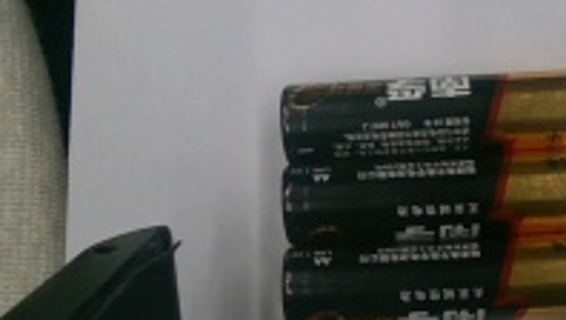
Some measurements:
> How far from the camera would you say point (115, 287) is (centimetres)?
7.7 centimetres.
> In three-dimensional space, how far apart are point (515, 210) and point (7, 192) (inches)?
5.2 inches.
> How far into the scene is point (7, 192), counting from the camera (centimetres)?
17.3 centimetres.
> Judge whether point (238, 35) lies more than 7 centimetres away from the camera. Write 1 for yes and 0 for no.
1
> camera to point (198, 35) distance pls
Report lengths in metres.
0.128 metres.
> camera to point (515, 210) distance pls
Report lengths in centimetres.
9.4 centimetres.
